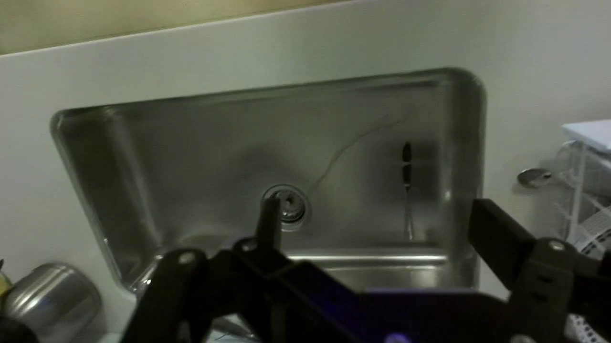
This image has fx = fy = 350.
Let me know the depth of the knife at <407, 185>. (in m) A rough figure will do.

0.71 m

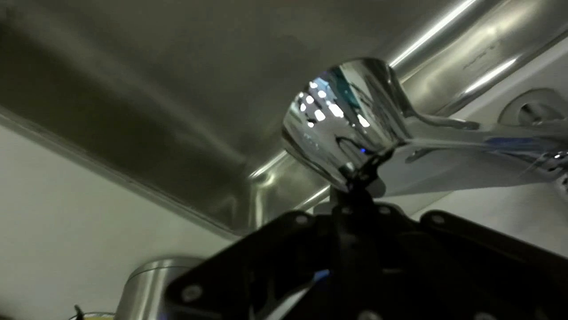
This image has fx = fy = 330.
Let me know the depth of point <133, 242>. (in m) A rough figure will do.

0.42 m

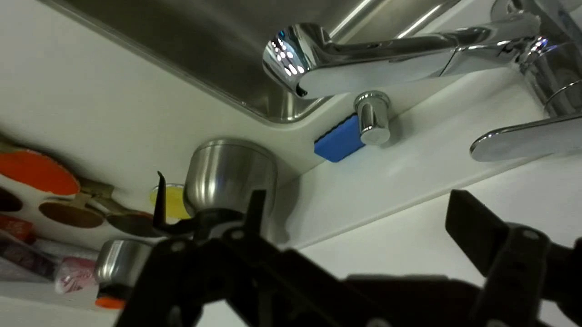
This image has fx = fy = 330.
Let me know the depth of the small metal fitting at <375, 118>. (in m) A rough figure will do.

0.46 m

